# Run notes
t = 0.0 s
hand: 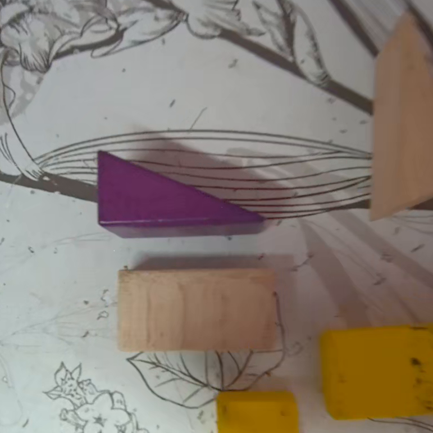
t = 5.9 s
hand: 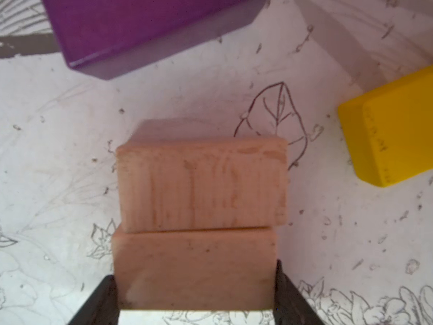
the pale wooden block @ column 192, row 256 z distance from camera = 3.5 in
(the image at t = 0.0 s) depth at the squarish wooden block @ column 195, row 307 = 5.7 in
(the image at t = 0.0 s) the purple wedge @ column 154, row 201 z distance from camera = 5.2 in
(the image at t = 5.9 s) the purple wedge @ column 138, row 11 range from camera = 2.5 in
